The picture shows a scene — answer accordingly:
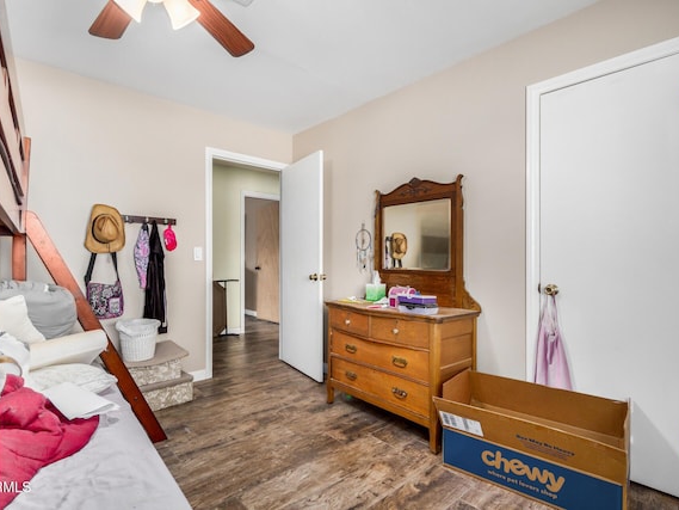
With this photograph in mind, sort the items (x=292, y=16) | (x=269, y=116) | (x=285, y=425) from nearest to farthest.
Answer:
1. (x=292, y=16)
2. (x=285, y=425)
3. (x=269, y=116)

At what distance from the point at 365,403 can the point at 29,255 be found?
2688mm

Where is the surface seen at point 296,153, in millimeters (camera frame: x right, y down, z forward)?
(-480, -1125, 4018)

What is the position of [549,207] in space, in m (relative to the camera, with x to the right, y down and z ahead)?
(1.21, -0.28, 2.15)

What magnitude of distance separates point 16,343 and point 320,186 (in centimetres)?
234

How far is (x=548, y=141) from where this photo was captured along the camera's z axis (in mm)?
2151

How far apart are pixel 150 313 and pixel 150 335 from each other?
326 millimetres

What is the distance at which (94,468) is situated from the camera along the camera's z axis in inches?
40.0

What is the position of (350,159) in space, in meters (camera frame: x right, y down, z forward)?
(0.10, -0.89, 3.39)

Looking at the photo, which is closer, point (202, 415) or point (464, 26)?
point (464, 26)

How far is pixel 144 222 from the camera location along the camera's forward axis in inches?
117

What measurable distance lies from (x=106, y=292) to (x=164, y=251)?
0.54 m

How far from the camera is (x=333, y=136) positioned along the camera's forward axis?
3566 millimetres

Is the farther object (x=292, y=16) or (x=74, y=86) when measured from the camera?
(x=74, y=86)

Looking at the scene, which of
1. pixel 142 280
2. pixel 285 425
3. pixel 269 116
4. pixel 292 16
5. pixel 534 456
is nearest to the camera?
pixel 534 456

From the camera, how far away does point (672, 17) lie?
70.2 inches

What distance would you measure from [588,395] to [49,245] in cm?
315

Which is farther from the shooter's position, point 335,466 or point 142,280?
point 142,280

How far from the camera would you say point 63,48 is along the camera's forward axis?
7.60 ft

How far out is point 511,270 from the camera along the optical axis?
7.49ft

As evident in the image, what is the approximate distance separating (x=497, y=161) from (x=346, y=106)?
1.54 m

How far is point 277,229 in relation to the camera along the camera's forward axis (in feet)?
20.3

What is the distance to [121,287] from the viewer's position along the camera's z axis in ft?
9.29
